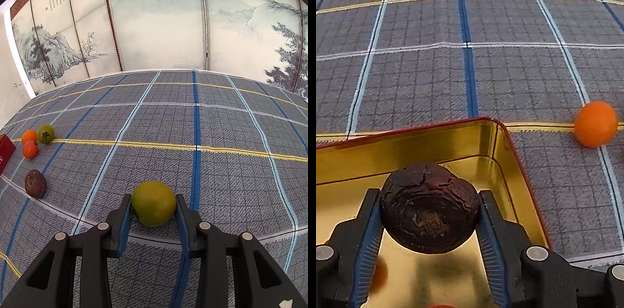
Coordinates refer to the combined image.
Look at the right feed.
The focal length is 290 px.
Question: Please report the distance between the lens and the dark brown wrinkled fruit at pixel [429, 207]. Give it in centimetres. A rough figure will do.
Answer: 10 cm

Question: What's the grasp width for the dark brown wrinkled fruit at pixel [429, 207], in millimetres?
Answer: 39 mm

